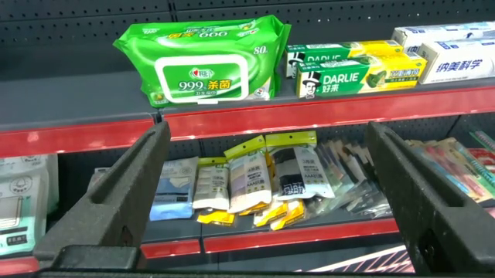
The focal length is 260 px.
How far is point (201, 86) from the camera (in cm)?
33.8
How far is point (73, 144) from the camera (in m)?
0.373
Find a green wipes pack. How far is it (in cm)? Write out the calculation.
Location: (205, 62)
Edges: (135, 66), (281, 57)
Apparent size = sqrt((281 - 135)^2 + (66 - 57)^2) = 146 px
True size ≈ 18.8 cm
Depth = focal length * true size / apparent size = 260 * 18.8 / 146 = 33.5 cm
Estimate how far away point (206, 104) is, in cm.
37.4
